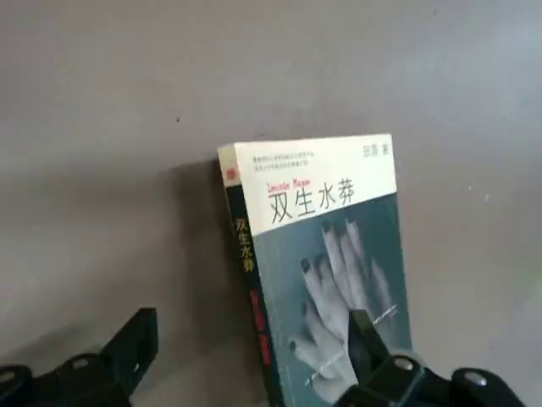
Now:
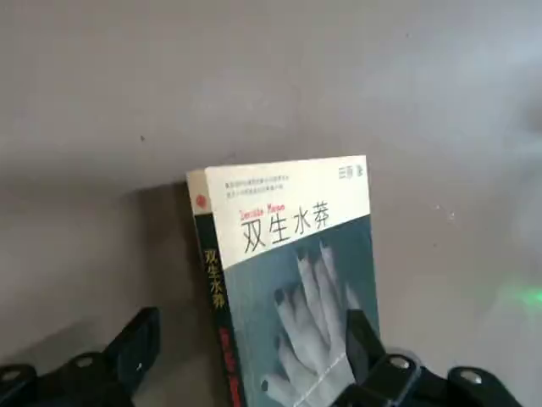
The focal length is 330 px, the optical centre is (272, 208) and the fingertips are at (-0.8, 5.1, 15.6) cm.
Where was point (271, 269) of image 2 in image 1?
[297, 240]
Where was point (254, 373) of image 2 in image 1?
[282, 333]
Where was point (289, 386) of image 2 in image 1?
[316, 349]
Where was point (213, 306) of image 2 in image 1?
[244, 270]
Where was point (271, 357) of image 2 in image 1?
[298, 321]
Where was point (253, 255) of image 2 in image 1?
[280, 225]
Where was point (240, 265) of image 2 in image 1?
[268, 234]
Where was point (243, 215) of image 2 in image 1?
[270, 188]
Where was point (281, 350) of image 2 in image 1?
[308, 316]
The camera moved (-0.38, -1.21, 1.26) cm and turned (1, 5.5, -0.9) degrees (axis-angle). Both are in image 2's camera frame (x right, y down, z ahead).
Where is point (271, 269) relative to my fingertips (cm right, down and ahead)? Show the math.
In image 1: (297, 240)
Lens distortion: small
With the camera's turn undone = (297, 240) rotated by (-1, -5.5, 0.9) degrees = (265, 246)
Parallax in y = 246 − 269 = -23 px
Pixels from centre = 246 − 208 = 38 px
Depth = (focal length × move down − pixels from centre × move ahead) ÷ parallax = (330 × (-1.21) − 38 × 1.26) ÷ (-23) = (-399.3 − 47.88) ÷ (-23) = -447.18 ÷ (-23) = 19.4 cm
Right of the camera = (x − centre x) × depth ÷ focal length = (271 − 272) × 19.4 ÷ 330 = -0.1 cm
Down from the camera = (y − centre y) × depth ÷ focal length = (269 − 208) × 19.4 ÷ 330 = 3.6 cm
From the fingertips = (right, down, depth) − fingertips = (-0.1, 3.6, 19.4) − (-0.8, 5.1, 15.6) = (0.7, -1.5, 3.8) cm
Would the fingertips close on that exact spot? no
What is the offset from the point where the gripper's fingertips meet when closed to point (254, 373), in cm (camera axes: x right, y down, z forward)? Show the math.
In image 1: (282, 333)
Lens distortion: small
With the camera's turn undone = (282, 333) rotated by (-1, -5.5, 0.9) degrees = (248, 340)
Parallax in y = 340 − 373 = -33 px
Pixels from centre = 340 − 208 = 132 px
Depth = (focal length × move down − pixels from centre × move ahead) ÷ parallax = (330 × (-1.21) − 132 × 1.26) ÷ (-33) = (-399.3 − 166.32) ÷ (-33) = -565.62 ÷ (-33) = 17.1 cm
Right of the camera = (x − centre x) × depth ÷ focal length = (254 − 272) × 17.1 ÷ 330 = -0.9 cm
Down from the camera = (y − centre y) × depth ÷ focal length = (373 − 208) × 17.1 ÷ 330 = 8.6 cm
From the fingertips = (right, down, depth) − fingertips = (-0.9, 8.6, 17.1) − (-0.8, 5.1, 15.6) = (-0.1, 3.5, 1.5) cm
Would the fingertips close on that exact spot? no
